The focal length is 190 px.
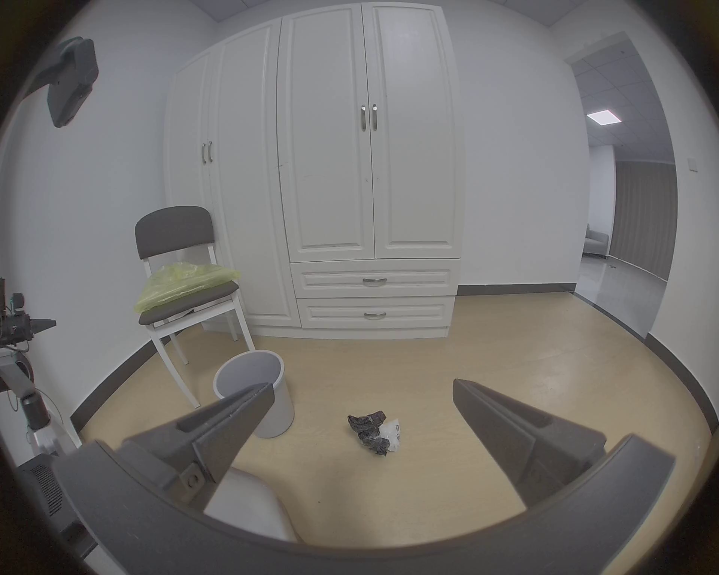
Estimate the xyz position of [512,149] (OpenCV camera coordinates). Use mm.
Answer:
(1135, -1025, 1015)

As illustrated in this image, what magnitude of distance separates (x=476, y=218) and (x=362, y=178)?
1.004 meters

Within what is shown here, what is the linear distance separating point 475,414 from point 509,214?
1.697 metres

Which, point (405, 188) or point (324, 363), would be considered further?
point (324, 363)

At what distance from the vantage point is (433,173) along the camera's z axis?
697 millimetres

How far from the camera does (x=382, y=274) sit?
0.876 m

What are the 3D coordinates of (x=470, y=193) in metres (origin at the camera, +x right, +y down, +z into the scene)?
(0.796, -0.677, 1.194)

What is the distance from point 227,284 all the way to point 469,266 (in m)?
1.573

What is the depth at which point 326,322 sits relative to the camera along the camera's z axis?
1.005m

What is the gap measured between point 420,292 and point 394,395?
0.471 m

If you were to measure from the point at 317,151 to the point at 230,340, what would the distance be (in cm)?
114.1

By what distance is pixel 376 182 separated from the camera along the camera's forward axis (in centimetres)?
73.2

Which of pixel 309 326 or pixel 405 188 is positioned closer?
pixel 405 188

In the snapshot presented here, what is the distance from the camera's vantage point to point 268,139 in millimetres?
672

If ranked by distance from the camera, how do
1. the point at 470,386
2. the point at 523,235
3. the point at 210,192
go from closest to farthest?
the point at 470,386
the point at 210,192
the point at 523,235

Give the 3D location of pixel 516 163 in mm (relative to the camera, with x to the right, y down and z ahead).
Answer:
(1177, -934, 1050)

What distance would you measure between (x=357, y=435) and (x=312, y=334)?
605mm

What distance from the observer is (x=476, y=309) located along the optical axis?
50.00 inches

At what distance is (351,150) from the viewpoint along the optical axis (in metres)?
0.686

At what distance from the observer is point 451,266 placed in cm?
83.7

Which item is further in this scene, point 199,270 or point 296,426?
point 199,270

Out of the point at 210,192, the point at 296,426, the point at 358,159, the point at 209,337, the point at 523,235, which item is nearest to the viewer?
the point at 296,426

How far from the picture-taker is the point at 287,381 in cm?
77.6
